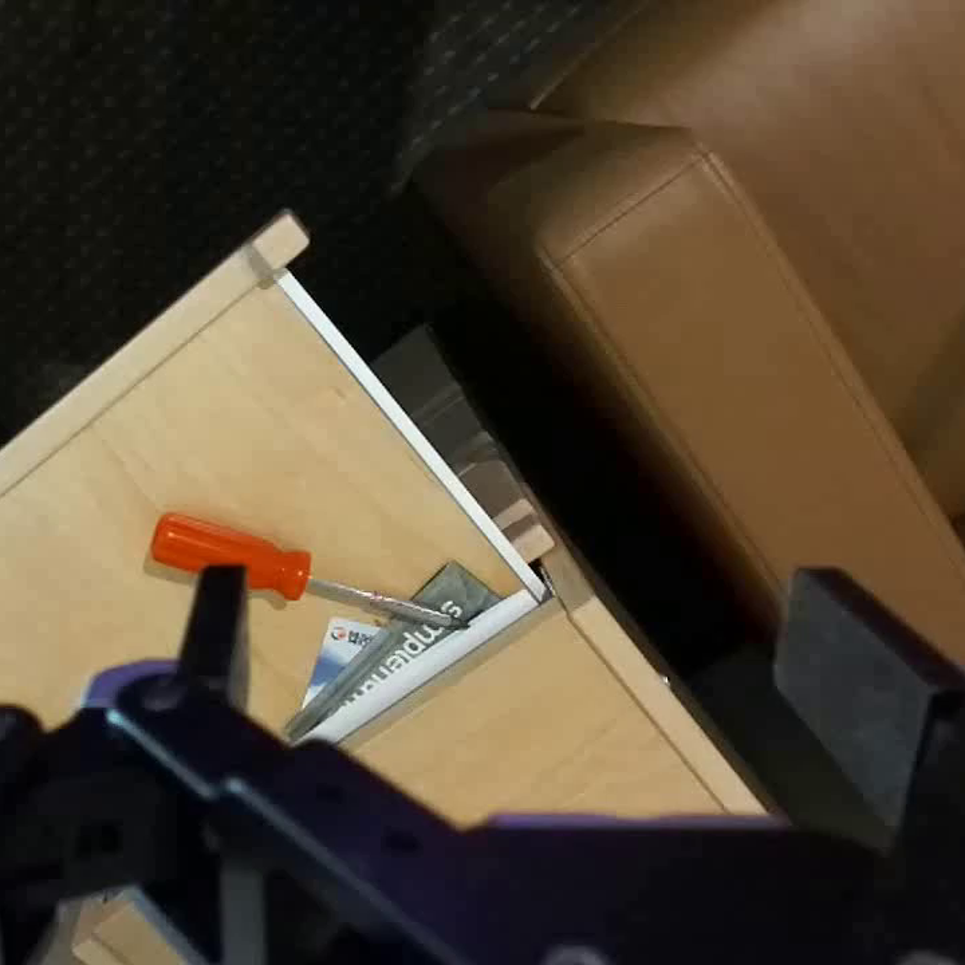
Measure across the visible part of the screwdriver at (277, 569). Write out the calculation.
Actual span: about 18.5 cm
Edges: (153, 533), (459, 623)
Span in pixels = sqrt((459 - 153)^2 + (623 - 533)^2) = 319 px
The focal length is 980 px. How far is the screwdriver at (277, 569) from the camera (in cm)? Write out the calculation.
Depth = focal length * actual span / span in pixels = 980 * 18.5 / 319 = 56.8 cm
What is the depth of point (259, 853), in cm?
9.1
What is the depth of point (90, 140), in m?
1.159
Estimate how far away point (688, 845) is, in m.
0.093
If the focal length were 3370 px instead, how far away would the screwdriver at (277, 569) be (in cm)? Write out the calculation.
Depth = focal length * actual span / span in pixels = 3370 * 18.5 / 319 = 195.4 cm
